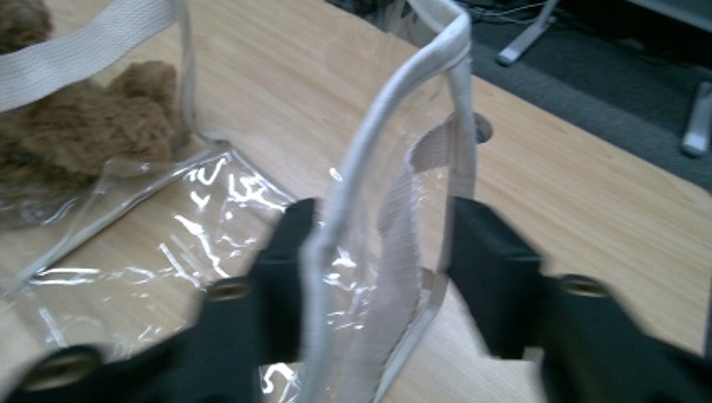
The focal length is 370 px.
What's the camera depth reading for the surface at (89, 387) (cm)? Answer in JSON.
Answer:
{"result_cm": 5.3}
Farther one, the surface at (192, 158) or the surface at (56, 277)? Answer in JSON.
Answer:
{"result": "surface at (192, 158)"}
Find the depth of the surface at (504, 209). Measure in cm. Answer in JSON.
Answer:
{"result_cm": 33.6}
